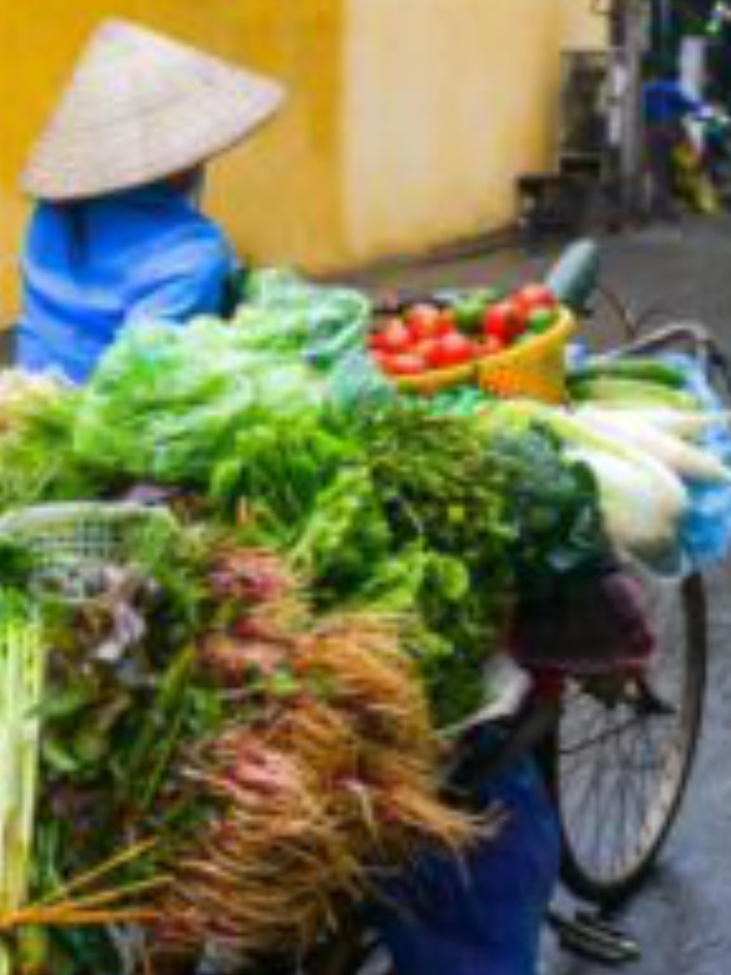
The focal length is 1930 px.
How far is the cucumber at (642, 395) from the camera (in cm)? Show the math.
Edges: (570, 392), (692, 395)
True span ≈ 22.0 cm
Apparent span = √((692 - 570)² + (395 - 392)²) = 122 px
Depth = focal length · true span / apparent span = 1930 · 22.0 / 122 = 348.0 cm
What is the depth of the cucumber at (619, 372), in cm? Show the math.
Edges: (569, 371), (684, 375)
True span ≈ 21.6 cm
Apparent span = √((684 - 569)² + (375 - 371)²) = 115 px
Depth = focal length · true span / apparent span = 1930 · 21.6 / 115 = 362.5 cm
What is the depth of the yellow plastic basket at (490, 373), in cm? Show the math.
Edges: (401, 391), (575, 317)
True span ≈ 31.4 cm
Apparent span = √((575 - 401)² + (391 - 317)²) = 189 px
Depth = focal length · true span / apparent span = 1930 · 31.4 / 189 = 320.6 cm
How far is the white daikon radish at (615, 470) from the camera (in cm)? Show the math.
Edges: (513, 399), (662, 553)
True span ≈ 33.1 cm
Apparent span = √((662 - 513)² + (553 - 399)²) = 214 px
Depth = focal length · true span / apparent span = 1930 · 33.1 / 214 = 298.5 cm
